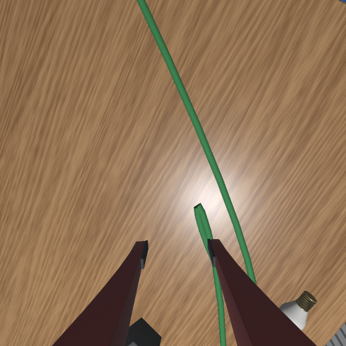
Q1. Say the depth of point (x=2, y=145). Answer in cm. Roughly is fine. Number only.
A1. 24

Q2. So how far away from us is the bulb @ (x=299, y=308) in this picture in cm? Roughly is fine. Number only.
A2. 21

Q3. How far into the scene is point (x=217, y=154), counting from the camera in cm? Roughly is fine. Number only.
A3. 21

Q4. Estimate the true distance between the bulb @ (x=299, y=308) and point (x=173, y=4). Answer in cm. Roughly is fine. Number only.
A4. 27

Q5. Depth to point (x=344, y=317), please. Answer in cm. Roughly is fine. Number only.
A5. 22

